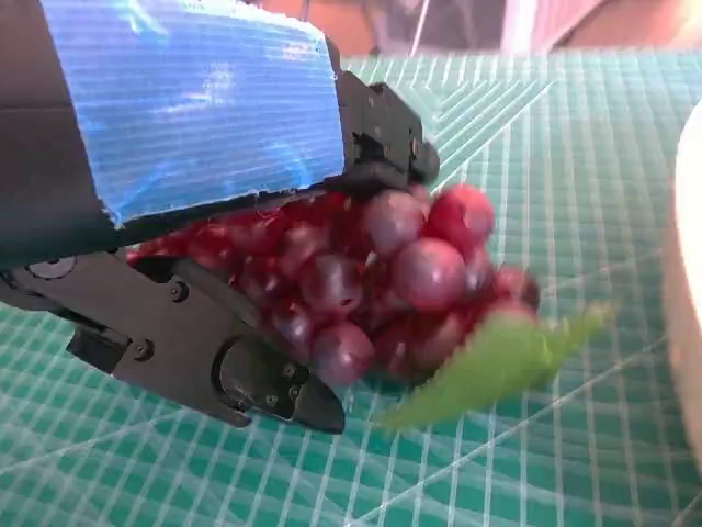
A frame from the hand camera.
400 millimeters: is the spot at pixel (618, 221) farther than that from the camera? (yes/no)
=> No
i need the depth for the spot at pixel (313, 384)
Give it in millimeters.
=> ~111 millimeters
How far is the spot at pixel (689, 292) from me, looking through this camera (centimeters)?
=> ~9 centimeters
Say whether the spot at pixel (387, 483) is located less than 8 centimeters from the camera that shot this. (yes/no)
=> No
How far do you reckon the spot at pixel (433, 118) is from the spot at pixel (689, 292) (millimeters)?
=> ~177 millimeters
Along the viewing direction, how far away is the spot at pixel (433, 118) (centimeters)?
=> ~24 centimeters
